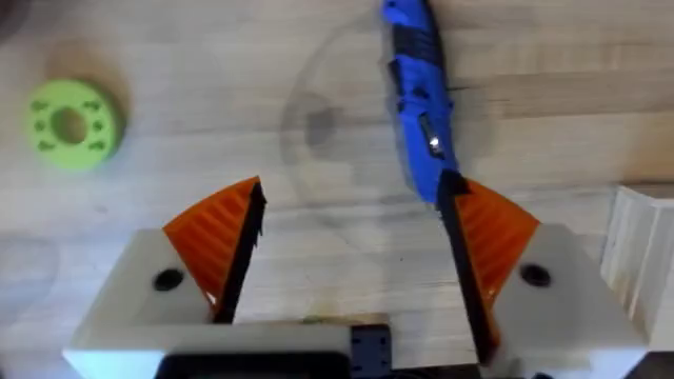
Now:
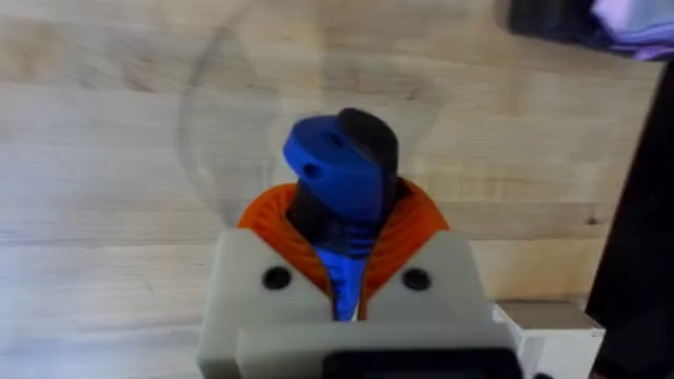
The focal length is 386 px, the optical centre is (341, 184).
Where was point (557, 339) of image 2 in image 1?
out of view
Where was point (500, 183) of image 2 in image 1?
[618, 49]
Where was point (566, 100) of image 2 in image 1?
out of view
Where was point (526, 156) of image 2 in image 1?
[646, 16]
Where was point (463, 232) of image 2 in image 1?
[578, 105]
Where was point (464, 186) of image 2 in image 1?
[576, 55]
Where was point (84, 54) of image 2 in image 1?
out of view
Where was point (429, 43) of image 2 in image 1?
out of view
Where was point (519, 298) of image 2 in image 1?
[649, 178]
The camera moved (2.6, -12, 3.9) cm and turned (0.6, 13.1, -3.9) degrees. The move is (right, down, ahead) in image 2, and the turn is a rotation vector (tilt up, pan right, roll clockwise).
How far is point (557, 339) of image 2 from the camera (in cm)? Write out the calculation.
In image 1: out of view, so can't triangulate
Depth ≈ 44.0 cm
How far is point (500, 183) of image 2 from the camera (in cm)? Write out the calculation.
In image 1: (618, 49)
Lens distortion: small
Corrected for the turn = (618, 49) rotated by (-0.6, -13.1, 3.9) degrees = (508, 84)
Shift in y = 84 − 183 = -99 px
Pixels from centre = 84 − 184 = -100 px
Depth = (focal length × move down − pixels from centre × move ahead) ÷ shift = (386 × (-12) − (-100) × 3.9) ÷ (-99) = (-4632 − (-390)) ÷ (-99) = -4242 ÷ (-99) = 42.8 cm
